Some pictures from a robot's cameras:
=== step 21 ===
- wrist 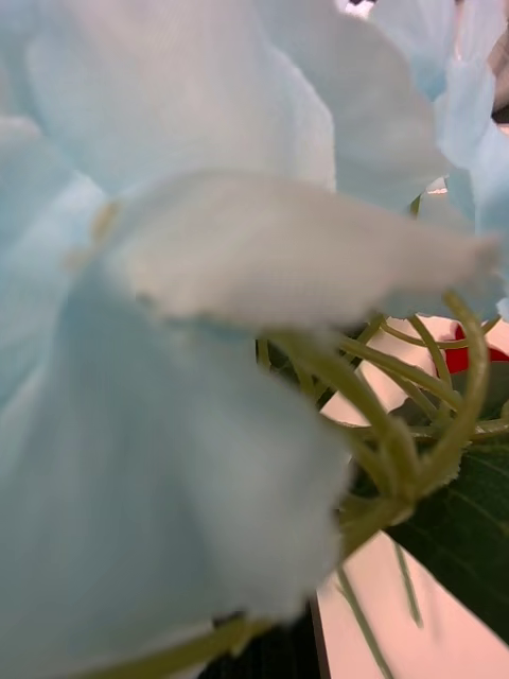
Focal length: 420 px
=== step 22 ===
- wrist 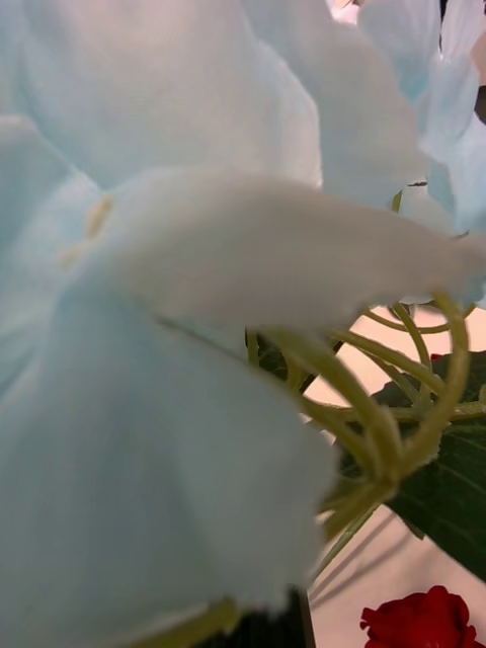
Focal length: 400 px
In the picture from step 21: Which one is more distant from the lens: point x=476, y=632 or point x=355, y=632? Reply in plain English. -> Point x=355, y=632 is farther.
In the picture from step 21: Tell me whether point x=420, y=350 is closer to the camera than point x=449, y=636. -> No.
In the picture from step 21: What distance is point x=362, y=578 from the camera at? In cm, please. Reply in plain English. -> Estimated at 34.6 cm.
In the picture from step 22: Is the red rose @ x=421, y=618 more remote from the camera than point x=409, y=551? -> No.
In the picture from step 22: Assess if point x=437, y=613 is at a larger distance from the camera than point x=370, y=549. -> No.
